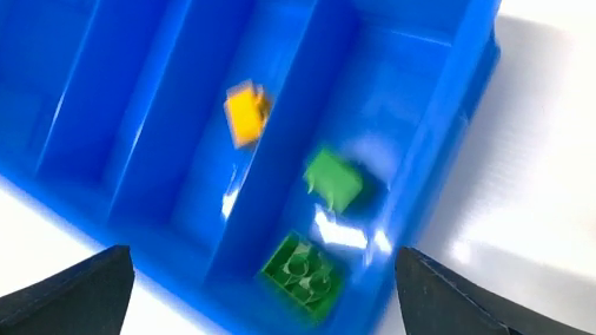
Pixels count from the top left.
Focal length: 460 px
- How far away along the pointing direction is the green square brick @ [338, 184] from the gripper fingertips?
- ~0.083 metres
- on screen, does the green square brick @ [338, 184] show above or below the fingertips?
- Above
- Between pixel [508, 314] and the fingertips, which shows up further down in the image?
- Pixel [508, 314]
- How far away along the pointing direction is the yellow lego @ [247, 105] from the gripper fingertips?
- ~0.140 metres
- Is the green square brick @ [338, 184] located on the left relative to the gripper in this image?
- Nope
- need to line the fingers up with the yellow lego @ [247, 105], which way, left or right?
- Left
